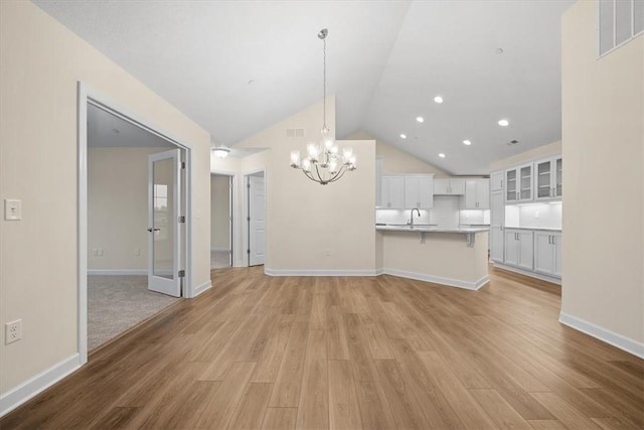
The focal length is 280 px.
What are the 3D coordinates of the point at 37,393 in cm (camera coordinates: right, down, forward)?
(-179, 112, 177)

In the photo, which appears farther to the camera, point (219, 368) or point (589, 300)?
point (589, 300)

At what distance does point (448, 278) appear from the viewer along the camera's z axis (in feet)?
15.4

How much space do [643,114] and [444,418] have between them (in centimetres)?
278

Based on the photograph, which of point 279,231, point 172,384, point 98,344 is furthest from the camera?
point 279,231

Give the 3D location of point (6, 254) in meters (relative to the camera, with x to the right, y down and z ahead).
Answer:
(-1.83, 0.23, 1.63)

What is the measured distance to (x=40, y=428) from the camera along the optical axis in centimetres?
149

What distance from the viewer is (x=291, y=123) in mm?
5523

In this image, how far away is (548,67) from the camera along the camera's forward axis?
13.1 feet

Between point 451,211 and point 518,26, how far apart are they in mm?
6178

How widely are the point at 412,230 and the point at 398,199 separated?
3752 mm

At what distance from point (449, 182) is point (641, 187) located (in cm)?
674

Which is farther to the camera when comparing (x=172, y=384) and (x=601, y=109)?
(x=601, y=109)

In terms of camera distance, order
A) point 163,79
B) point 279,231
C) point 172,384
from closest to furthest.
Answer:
point 172,384 → point 163,79 → point 279,231

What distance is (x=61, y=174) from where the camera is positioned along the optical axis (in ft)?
6.51

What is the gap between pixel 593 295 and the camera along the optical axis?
2.67 metres

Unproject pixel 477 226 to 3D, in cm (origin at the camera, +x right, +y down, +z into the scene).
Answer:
(498, 35, 902)

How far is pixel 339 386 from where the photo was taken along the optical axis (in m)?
1.84

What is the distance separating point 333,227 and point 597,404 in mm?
4172

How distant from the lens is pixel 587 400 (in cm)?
170

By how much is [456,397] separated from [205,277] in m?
3.78

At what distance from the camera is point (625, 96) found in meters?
2.38

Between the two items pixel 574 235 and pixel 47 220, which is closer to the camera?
pixel 47 220
